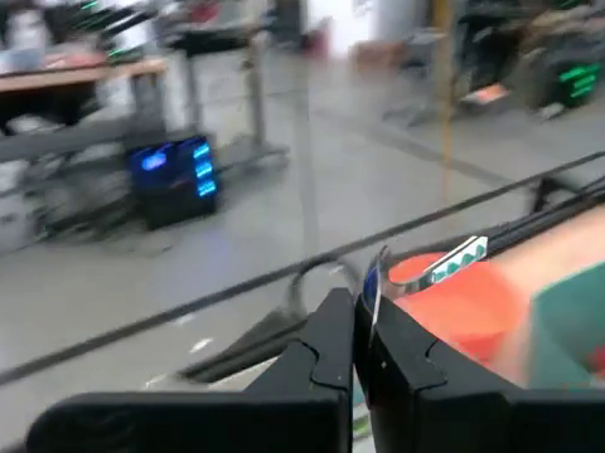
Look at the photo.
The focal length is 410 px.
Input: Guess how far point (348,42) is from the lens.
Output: 5846 millimeters
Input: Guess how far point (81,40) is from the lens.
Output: 2414 millimeters
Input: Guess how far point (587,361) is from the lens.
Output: 306 millimeters
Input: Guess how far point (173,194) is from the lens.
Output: 2333 millimeters
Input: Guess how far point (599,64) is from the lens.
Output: 4059 millimeters
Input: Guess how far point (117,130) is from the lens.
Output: 2217 millimeters
